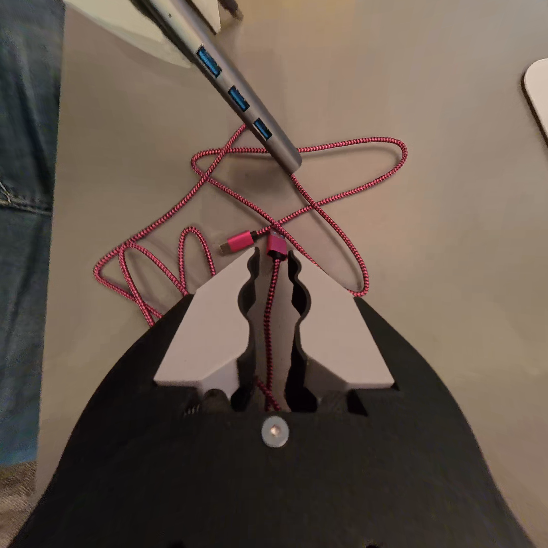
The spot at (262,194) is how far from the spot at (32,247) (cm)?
21.2 centimeters

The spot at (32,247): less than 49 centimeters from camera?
Yes

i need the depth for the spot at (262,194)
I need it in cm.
18.2 centimeters

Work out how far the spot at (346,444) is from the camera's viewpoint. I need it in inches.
1.9 inches

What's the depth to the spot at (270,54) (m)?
0.209 meters

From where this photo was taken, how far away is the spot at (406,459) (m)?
0.046 meters

